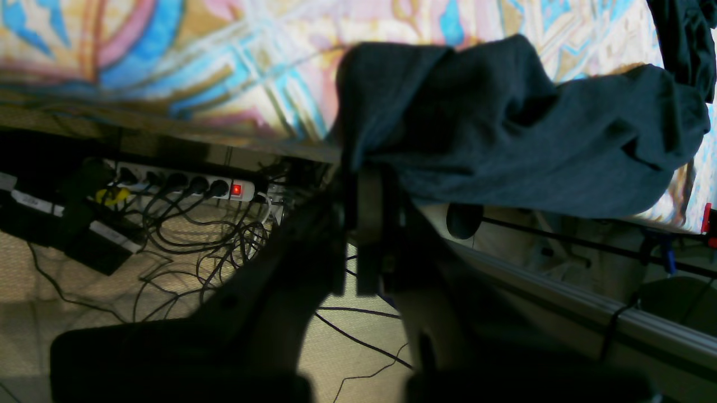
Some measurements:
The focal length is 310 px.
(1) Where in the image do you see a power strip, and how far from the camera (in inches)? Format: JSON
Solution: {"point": [185, 185], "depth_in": 26.5}
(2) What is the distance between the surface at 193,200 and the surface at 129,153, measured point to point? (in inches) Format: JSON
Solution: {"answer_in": 6.4}
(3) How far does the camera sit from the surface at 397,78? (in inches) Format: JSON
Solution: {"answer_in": 3.7}
